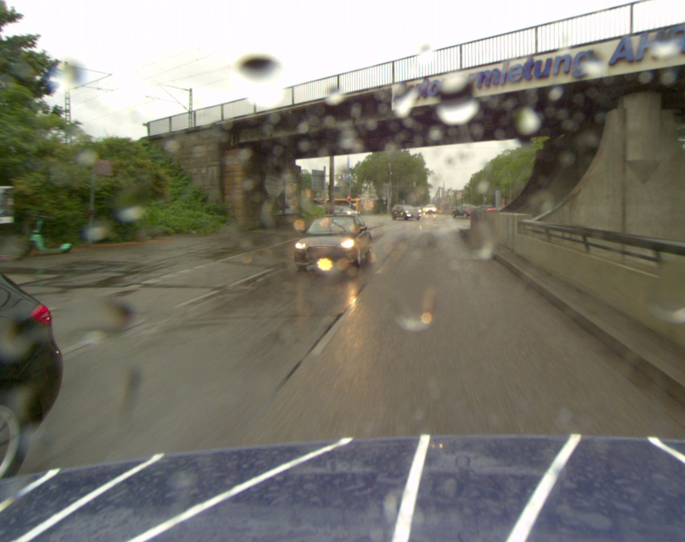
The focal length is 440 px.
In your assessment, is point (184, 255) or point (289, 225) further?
point (289, 225)

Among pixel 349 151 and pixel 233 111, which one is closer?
pixel 233 111

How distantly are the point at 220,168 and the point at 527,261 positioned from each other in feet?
70.3

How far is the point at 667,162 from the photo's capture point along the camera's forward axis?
11.4 meters

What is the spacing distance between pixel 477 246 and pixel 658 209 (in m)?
6.38

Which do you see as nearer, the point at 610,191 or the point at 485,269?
the point at 485,269

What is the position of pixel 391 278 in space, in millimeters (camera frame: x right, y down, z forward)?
(1230, 172, 10653)

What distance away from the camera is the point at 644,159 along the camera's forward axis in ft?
37.0

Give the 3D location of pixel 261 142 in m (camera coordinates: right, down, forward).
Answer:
(-4.76, -7.93, 28.10)

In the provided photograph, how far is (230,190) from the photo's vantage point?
27.1 m

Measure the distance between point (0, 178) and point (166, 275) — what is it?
788 centimetres

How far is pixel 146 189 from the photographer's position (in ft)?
61.8

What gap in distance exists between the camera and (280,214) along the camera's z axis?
103ft

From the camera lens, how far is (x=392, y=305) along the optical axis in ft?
25.1

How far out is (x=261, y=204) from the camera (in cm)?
2833

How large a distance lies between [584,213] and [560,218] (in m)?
0.74

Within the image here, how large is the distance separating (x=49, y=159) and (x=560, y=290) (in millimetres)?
16466

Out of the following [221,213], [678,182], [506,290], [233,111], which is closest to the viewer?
[506,290]

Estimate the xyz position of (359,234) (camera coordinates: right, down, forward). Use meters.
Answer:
(0.58, -1.03, 12.66)

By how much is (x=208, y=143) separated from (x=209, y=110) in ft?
6.33

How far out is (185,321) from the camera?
797 cm

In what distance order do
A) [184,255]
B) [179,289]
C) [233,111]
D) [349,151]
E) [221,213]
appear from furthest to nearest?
[349,151] > [221,213] > [233,111] > [184,255] > [179,289]

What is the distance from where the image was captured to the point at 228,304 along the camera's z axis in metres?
8.92
